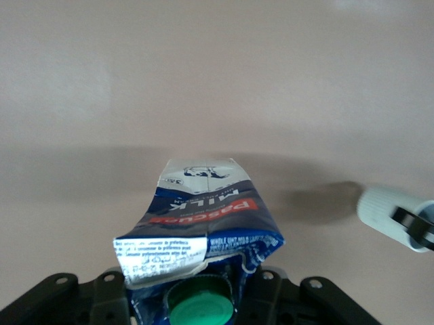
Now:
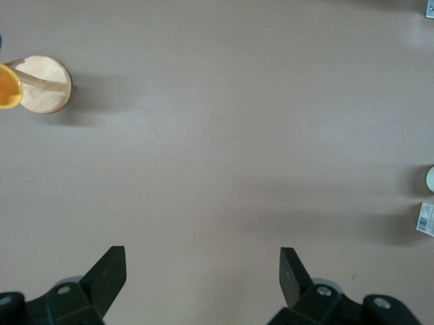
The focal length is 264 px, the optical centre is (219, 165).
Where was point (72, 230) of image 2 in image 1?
out of view
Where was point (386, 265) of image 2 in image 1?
hidden
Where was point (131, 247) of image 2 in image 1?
out of view
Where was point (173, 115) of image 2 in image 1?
out of view
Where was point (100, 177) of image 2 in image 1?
out of view
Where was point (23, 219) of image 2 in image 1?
out of view
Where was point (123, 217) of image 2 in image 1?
out of view
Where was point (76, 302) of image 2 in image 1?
on the gripper
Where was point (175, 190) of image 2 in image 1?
out of view
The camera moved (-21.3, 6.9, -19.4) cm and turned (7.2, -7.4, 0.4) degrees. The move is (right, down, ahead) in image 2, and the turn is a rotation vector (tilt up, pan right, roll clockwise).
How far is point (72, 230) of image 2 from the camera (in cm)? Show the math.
Match in image 1: out of view, so can't triangulate
Depth ≈ 64.0 cm
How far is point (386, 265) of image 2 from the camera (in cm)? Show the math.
Match in image 1: hidden, so can't triangulate
Depth ≈ 65.8 cm
